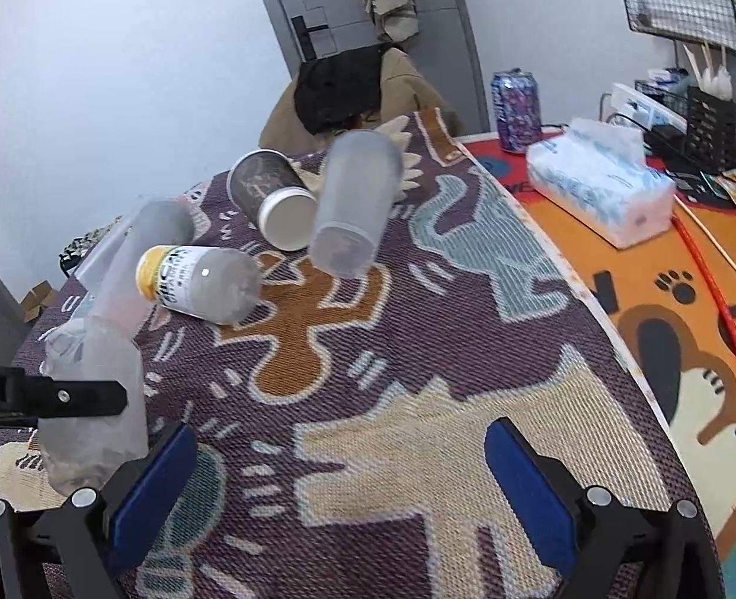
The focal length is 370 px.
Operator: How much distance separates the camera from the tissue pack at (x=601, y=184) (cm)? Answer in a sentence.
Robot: The camera sees the tissue pack at (x=601, y=184) at a depth of 25.3 centimetres.
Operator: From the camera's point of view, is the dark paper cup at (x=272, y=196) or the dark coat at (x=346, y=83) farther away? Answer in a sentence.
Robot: Between the dark coat at (x=346, y=83) and the dark paper cup at (x=272, y=196), the object deeper in the scene is the dark coat.
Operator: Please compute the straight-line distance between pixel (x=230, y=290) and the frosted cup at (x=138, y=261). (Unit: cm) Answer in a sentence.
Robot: Measured in 3D, the distance from pixel (x=230, y=290) to the frosted cup at (x=138, y=261) is 15.3 centimetres.
